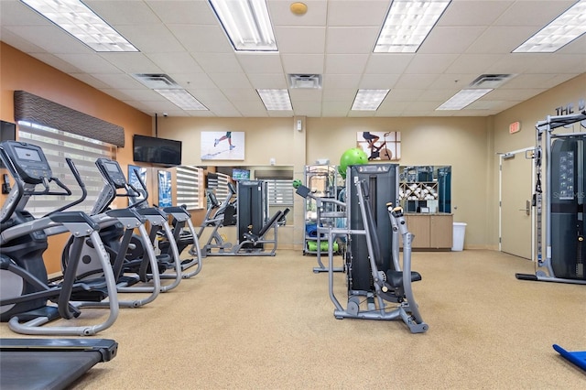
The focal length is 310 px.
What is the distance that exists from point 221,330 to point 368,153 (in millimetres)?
5689

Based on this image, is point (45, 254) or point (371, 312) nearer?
point (371, 312)

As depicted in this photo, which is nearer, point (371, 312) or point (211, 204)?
point (371, 312)

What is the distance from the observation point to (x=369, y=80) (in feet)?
17.1

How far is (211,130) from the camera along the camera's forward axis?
764cm

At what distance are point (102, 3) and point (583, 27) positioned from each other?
5.38m

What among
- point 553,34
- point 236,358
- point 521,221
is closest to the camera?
point 236,358

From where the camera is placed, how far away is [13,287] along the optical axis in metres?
2.86

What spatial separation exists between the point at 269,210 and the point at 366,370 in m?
5.49

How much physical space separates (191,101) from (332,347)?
5553 millimetres

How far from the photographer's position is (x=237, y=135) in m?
7.60

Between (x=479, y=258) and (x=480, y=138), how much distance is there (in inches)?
116

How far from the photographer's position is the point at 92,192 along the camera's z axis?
221 inches

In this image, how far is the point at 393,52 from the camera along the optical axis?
4266 millimetres

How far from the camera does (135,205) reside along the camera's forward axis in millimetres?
3941

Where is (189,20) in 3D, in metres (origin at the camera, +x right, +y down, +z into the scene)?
(-1.16, -1.94, 3.50)

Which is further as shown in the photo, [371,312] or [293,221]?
[293,221]

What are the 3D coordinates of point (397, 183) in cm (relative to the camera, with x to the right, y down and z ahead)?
(117, -13, 351)

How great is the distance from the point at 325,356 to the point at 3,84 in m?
4.94

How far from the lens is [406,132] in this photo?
24.7ft

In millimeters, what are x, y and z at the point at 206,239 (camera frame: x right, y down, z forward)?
(-2075, 1065, 7535)

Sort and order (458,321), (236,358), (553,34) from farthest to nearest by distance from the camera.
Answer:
(553,34), (458,321), (236,358)

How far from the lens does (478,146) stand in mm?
7473
